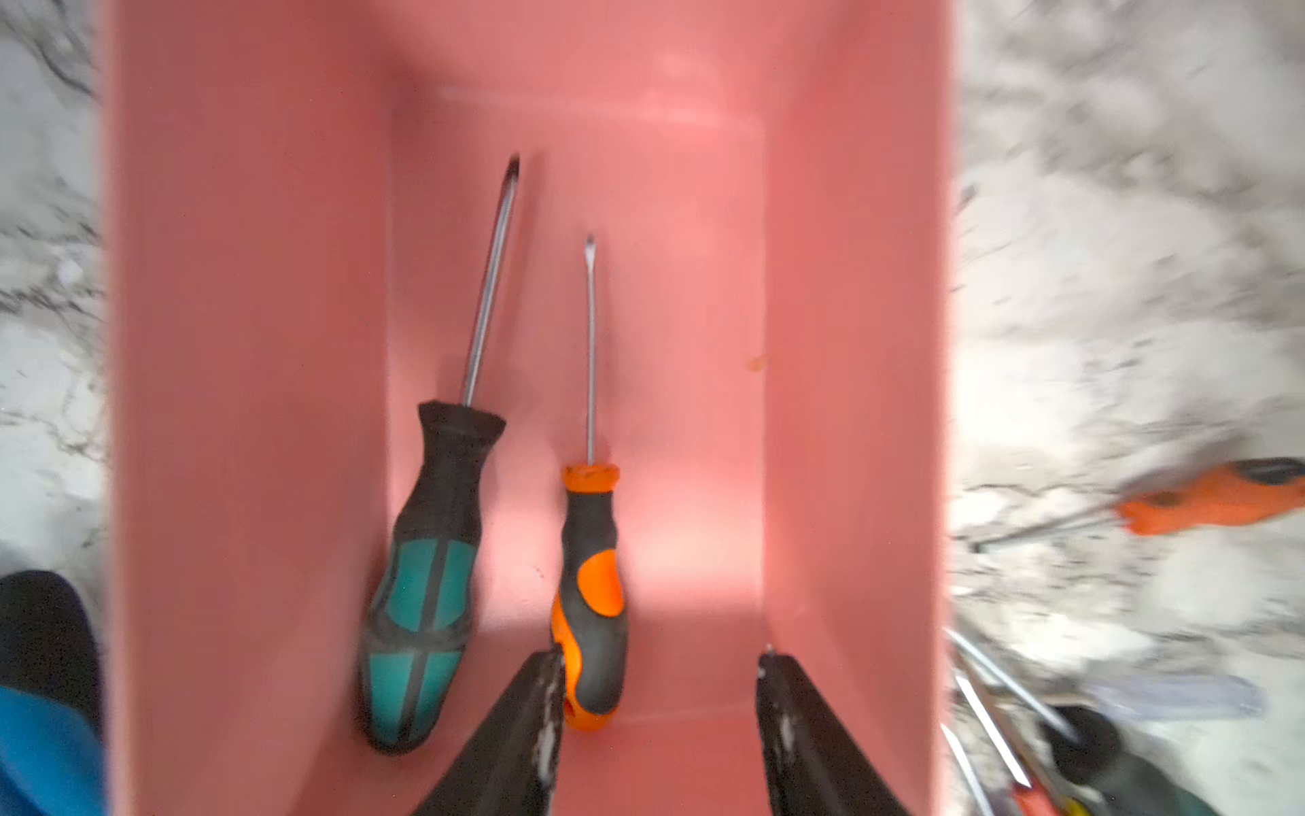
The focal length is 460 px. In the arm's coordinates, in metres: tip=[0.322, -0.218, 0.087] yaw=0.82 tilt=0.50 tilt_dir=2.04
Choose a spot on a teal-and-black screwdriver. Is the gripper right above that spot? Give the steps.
Teal-and-black screwdriver: pixel (423, 601)
Spot straight below the gripper: (621, 563)
Error right in the picture ~ -0.059 m
Error up in the picture ~ 0.001 m
Picture right, in the arm's axes = (cos(yaw), sin(yaw)) = (cos(0.82), sin(0.82)) = (0.682, 0.731)
Picture up, in the arm's axes = (-sin(yaw), cos(yaw)) = (-0.731, 0.682)
Move = error right * picture right + error up * picture up = -0.059 * (0.682, 0.731) + 0.001 * (-0.731, 0.682) = (-0.041, -0.042) m
New position = tip + move = (0.322, -0.218) + (-0.041, -0.042) = (0.281, -0.260) m
Length of the move = sqrt((-0.041)**2 + (-0.042)**2) = 0.059 m
Lined up (within 0.02 m)? 0.059 >= 0.02, so no
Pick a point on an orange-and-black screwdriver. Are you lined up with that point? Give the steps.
Orange-and-black screwdriver: pixel (593, 607)
Spot straight below the gripper: (621, 563)
Error right in the picture ~ -0.011 m
Error up in the picture ~ -0.006 m
Picture right, in the arm's axes = (cos(yaw), sin(yaw)) = (cos(0.82), sin(0.82)) = (0.682, 0.731)
Picture up, in the arm's axes = (-sin(yaw), cos(yaw)) = (-0.731, 0.682)
Move = error right * picture right + error up * picture up = -0.011 * (0.682, 0.731) + (-0.006) * (-0.731, 0.682) = (-0.003, -0.012) m
New position = tip + move = (0.322, -0.218) + (-0.003, -0.012) = (0.319, -0.230) m
Length of the move = sqrt((-0.003)**2 + (-0.012)**2) = 0.012 m
Lined up (within 0.02 m)? 0.012 < 0.02, so yes
